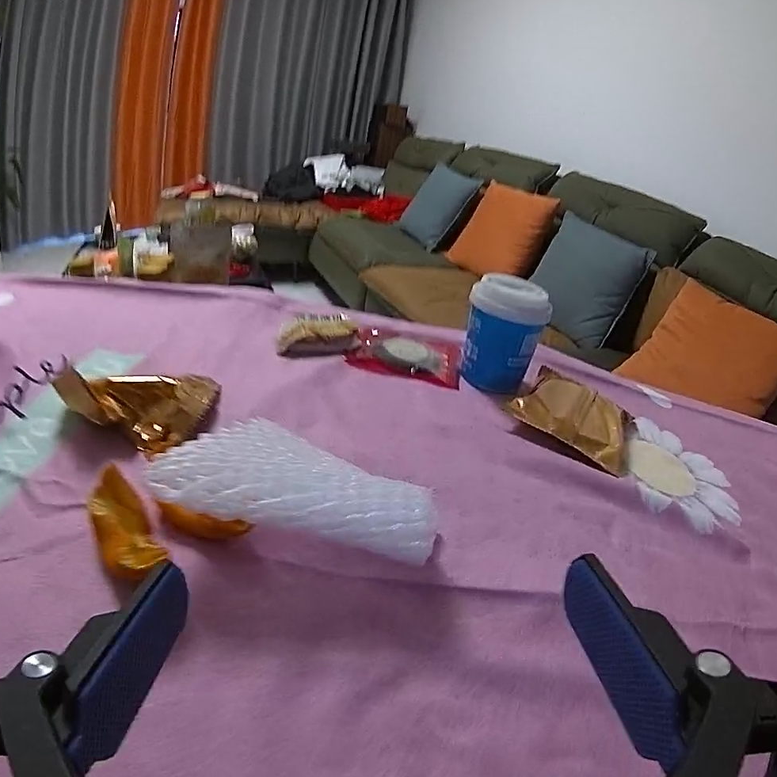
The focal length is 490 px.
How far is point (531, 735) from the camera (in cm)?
14.3
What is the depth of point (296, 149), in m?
3.245
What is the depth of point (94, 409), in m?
0.233
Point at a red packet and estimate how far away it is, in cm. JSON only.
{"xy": [409, 358], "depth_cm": 36.0}
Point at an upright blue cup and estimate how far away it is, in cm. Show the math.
Pixel: (502, 344)
Edge pixels: (467, 320), (535, 350)
Span in the image = √((535 - 467)² + (350 - 320)²) = 74 px
Real span ≈ 5.3 cm
Distance from the camera = focal length × real span / span in the image = 490 × 5.3 / 74 = 35.1 cm
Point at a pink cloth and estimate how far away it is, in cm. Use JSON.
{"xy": [528, 637], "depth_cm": 17.8}
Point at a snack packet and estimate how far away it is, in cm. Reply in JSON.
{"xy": [318, 334], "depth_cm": 34.9}
